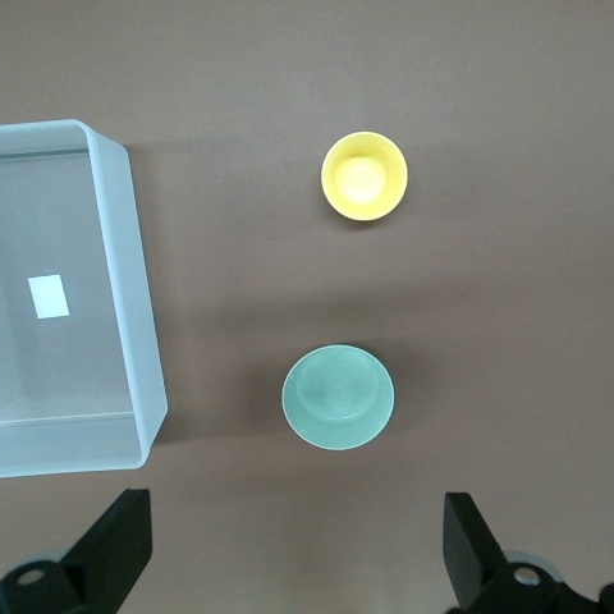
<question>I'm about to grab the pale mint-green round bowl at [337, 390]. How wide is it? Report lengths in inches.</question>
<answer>4.8 in</answer>
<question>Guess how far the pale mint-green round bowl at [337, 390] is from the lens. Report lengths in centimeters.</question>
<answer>57.7 cm</answer>
